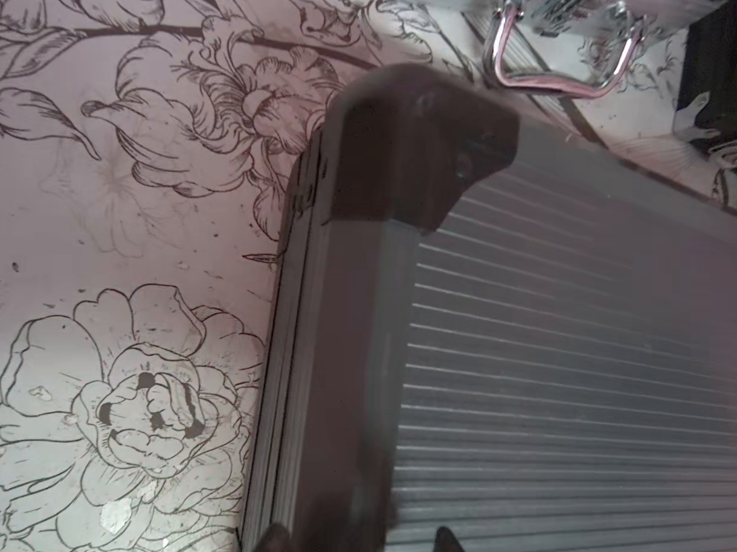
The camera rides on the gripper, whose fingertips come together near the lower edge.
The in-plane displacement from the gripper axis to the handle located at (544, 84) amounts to 11 cm right and 10 cm up.
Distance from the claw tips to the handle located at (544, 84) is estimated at 26 cm.
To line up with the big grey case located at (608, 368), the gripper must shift right.
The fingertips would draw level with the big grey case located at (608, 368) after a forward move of 5 cm.
